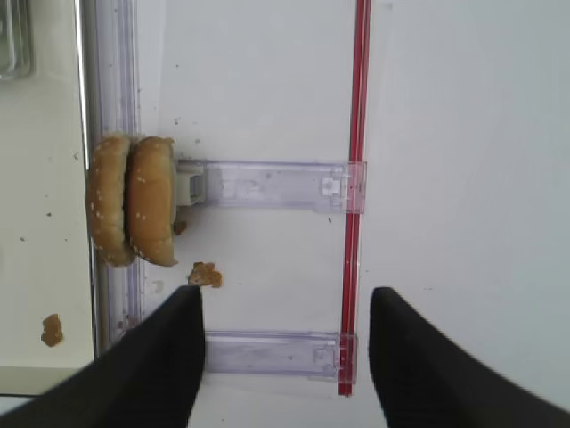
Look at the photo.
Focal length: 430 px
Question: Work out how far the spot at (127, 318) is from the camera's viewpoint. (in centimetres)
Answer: 33.8 centimetres

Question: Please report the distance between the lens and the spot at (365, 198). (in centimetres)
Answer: 32.0 centimetres

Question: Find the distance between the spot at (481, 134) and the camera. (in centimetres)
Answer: 31.2 centimetres

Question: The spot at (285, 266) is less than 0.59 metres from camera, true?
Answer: yes

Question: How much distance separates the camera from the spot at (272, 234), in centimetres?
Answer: 32.6 centimetres

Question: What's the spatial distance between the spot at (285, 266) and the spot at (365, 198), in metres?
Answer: 0.079 metres

